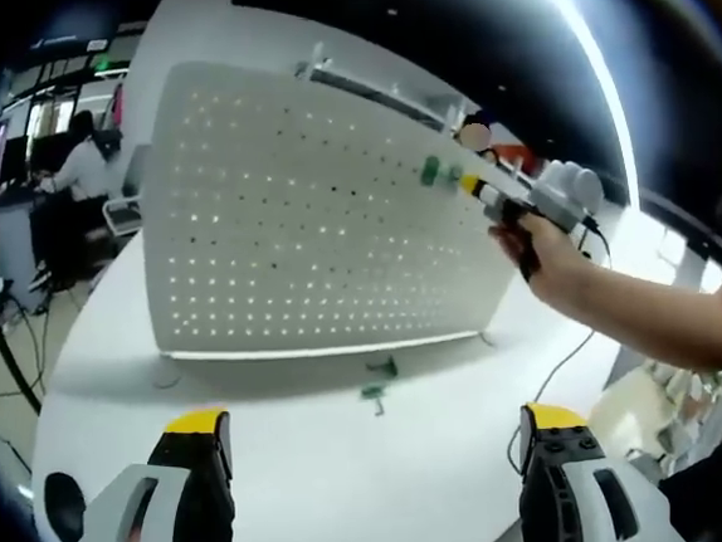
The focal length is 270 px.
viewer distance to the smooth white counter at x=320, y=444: 26.4 cm
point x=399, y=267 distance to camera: 40.3 cm
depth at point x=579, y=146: 279.9 cm
